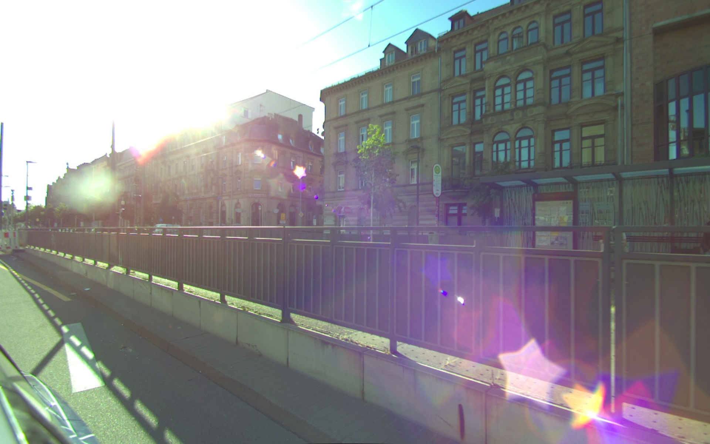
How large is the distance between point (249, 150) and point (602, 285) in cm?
4633

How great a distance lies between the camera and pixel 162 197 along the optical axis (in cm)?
6885

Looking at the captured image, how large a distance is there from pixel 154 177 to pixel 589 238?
254 feet

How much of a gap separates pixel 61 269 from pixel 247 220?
37.7 m

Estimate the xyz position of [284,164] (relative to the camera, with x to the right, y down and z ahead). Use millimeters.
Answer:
(-9260, -7765, 52863)

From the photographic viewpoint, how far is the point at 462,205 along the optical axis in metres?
28.8

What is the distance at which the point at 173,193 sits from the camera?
66431 mm

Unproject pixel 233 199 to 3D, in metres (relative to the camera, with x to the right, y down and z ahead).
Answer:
(-16.40, -2.83, 51.95)

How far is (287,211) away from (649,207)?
1810 inches

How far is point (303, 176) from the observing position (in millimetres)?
55991

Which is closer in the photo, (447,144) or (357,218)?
(447,144)

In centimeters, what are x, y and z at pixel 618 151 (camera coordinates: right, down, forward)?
(1591, -400, 2186)

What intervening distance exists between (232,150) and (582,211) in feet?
158

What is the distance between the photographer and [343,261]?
15.6 meters

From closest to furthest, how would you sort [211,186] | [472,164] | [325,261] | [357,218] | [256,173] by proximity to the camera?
[325,261] → [472,164] → [357,218] → [256,173] → [211,186]

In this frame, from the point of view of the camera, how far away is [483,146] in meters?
26.3

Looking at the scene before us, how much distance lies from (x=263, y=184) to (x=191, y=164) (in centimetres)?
1981

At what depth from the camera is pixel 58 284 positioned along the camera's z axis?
9691mm

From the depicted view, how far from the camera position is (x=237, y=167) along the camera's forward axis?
5182 cm

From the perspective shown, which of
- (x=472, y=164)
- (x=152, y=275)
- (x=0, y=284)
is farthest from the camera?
(x=472, y=164)

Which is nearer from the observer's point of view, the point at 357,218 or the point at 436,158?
the point at 436,158

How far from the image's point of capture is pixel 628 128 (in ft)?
70.8

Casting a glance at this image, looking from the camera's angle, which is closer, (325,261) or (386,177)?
(325,261)
